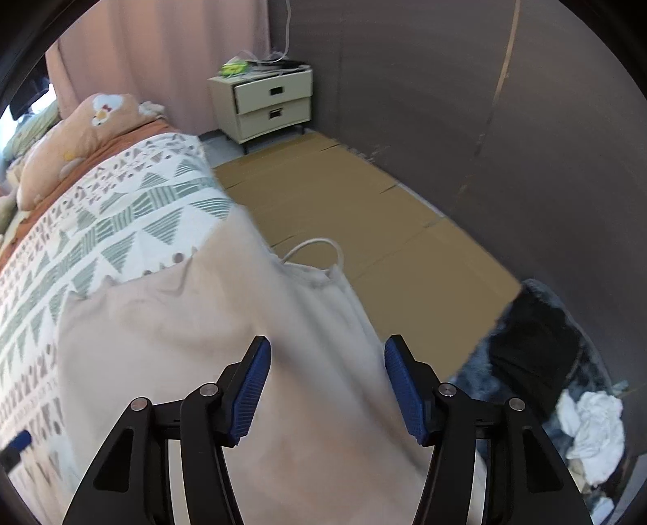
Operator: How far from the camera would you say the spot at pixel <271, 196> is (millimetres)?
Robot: 986 mm
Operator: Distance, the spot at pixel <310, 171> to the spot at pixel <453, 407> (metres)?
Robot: 1.130 m
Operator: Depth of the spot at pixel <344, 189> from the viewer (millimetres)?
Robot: 1011 mm
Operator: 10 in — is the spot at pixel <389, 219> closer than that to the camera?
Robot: No
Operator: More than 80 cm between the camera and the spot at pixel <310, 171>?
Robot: Yes
